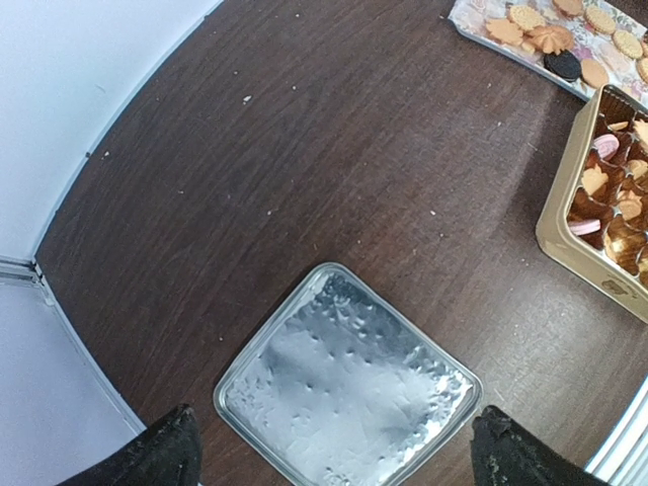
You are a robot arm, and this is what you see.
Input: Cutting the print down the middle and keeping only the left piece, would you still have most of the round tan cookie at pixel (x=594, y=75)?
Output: no
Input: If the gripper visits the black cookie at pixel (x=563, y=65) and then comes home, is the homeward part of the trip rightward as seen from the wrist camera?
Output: no
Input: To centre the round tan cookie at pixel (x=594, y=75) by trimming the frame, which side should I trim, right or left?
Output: left
